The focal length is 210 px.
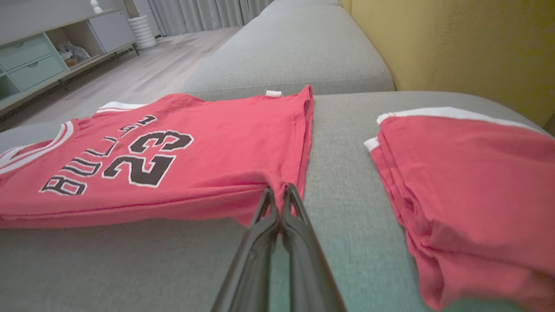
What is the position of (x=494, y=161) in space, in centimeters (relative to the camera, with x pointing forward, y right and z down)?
(14.1, 14.8, -0.8)

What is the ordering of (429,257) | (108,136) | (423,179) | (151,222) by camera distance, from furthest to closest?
(108,136) → (151,222) → (423,179) → (429,257)

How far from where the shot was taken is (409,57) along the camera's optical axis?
450 mm

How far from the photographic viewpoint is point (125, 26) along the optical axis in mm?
2279

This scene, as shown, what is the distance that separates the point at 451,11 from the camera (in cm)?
33.3

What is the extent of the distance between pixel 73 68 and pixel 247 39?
6.749 ft

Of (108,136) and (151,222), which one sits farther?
(108,136)

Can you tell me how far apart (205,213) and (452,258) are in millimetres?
164

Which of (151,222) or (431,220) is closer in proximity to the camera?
(431,220)

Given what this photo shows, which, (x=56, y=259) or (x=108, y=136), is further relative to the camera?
(x=108, y=136)

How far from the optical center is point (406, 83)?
1.545ft

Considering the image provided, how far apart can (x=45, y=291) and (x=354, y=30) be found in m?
0.916

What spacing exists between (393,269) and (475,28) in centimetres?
43.4

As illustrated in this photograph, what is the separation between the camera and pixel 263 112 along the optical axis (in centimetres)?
28.9

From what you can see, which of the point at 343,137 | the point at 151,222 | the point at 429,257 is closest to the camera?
the point at 429,257

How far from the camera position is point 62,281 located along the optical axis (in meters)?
0.154

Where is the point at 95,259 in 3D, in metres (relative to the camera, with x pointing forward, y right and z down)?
(0.163, -0.144, 0.068)

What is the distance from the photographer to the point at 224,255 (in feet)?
0.507

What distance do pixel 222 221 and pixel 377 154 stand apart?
0.150m

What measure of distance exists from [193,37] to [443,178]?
3545mm

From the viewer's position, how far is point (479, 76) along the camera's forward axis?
37.3 centimetres

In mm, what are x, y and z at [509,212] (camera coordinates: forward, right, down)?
(117, 134, 22)

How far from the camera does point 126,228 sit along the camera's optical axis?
17.9 centimetres
